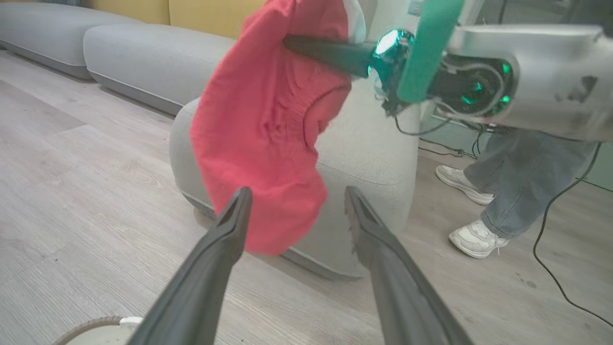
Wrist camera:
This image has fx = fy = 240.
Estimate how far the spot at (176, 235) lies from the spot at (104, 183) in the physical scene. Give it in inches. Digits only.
14.0

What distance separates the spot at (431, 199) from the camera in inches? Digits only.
40.0

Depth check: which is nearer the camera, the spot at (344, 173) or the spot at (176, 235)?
spot at (344, 173)

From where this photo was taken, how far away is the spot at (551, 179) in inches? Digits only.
24.4

